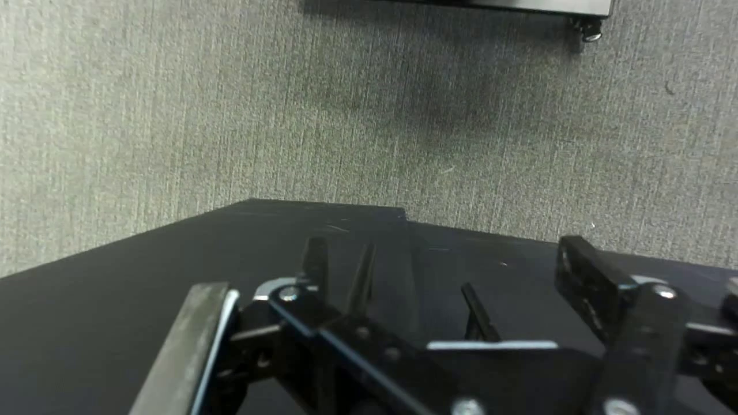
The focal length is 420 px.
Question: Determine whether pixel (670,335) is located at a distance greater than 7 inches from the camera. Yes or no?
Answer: No.

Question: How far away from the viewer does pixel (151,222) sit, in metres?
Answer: 0.987 metres.

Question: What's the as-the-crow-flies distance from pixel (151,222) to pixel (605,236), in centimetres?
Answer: 100.7 centimetres.

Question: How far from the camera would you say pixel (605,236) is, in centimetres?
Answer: 88.8 centimetres.

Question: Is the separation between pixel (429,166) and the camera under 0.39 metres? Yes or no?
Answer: No.

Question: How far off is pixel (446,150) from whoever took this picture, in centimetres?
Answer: 89.4 centimetres.

